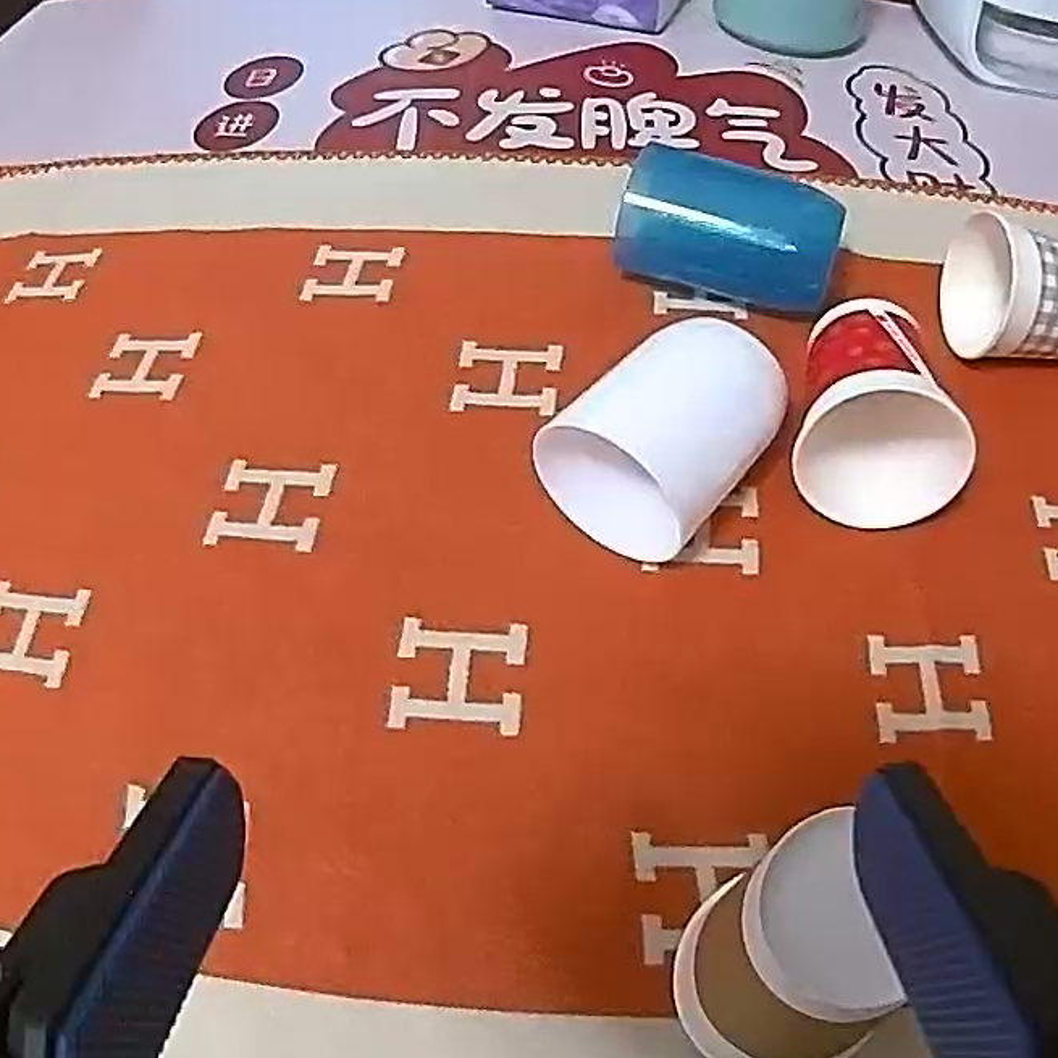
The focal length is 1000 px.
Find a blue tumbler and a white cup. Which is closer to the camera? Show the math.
Blue tumbler: at (700, 222), depth ≈ 45.6 cm
White cup: at (645, 454), depth ≈ 35.4 cm
Depths: 35.4 < 45.6
Closer: white cup
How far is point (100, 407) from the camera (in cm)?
44.1
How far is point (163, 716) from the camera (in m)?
0.34
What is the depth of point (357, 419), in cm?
43.9
